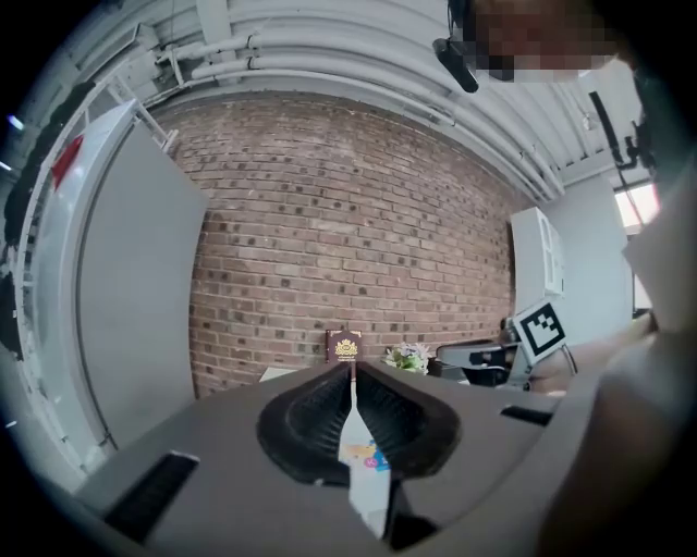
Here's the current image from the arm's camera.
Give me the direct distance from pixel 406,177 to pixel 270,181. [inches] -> Straight line: 30.8 inches.
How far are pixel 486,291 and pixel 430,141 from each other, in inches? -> Approximately 47.4 inches.
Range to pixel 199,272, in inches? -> Around 24.5 inches.
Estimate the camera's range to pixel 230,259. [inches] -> About 26.0 inches from the camera.
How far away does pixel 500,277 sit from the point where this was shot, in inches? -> 40.5 inches, roughly.
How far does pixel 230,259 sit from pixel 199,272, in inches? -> About 6.9 inches, straight-line.
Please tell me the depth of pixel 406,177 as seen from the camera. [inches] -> Approximately 34.9 inches.
